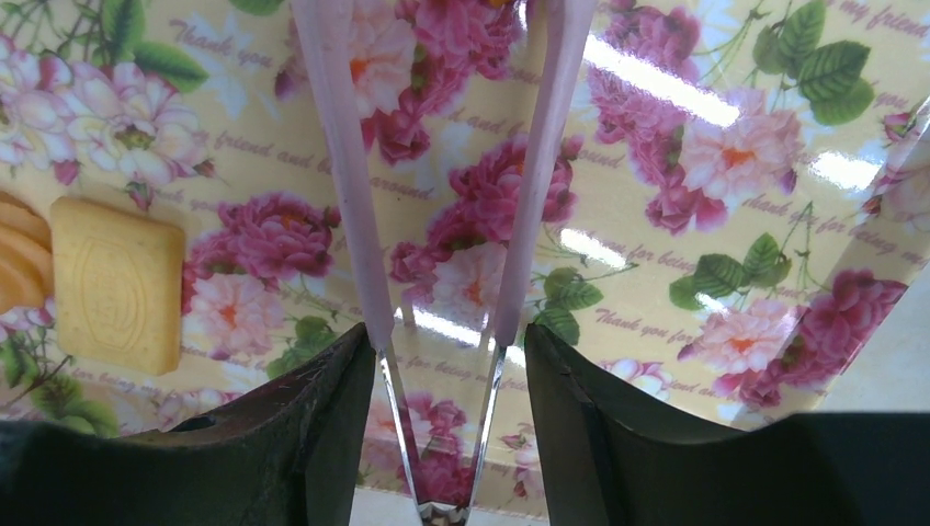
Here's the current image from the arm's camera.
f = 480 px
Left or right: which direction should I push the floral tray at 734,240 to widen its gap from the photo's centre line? Right.
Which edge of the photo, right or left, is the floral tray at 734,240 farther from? Left.
